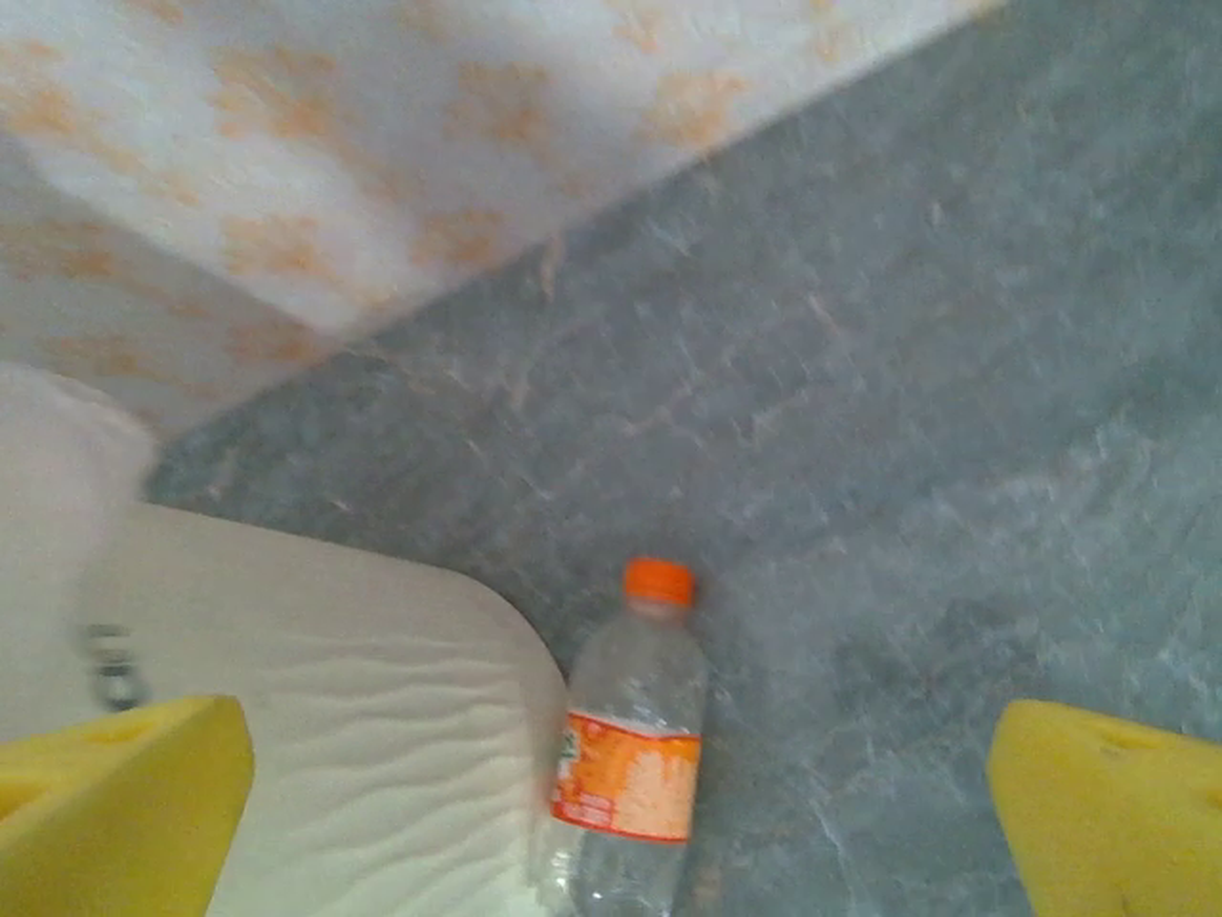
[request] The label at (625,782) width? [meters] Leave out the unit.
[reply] 0.039
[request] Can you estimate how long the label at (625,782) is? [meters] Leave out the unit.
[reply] 0.056
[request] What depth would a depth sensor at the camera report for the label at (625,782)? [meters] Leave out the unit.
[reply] 0.296
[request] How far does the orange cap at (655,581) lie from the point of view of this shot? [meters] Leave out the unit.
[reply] 0.331
